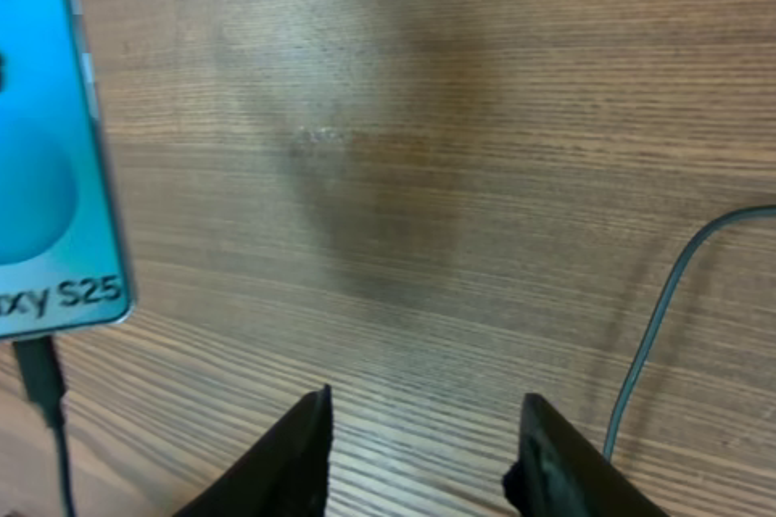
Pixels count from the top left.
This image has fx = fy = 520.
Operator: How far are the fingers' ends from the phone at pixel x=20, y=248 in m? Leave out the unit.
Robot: 0.151
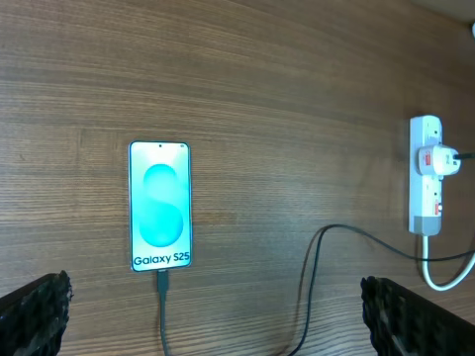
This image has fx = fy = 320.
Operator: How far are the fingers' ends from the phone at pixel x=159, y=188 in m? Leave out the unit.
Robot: 0.282
